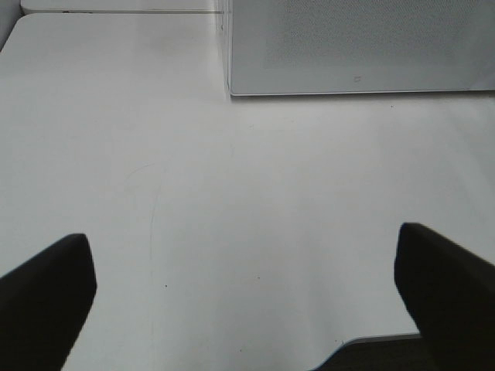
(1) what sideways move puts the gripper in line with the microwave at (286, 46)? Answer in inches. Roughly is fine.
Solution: Roughly 2 inches right for the microwave at (286, 46).
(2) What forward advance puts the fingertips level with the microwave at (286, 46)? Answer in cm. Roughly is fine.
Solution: 41 centimeters from the fingertips.
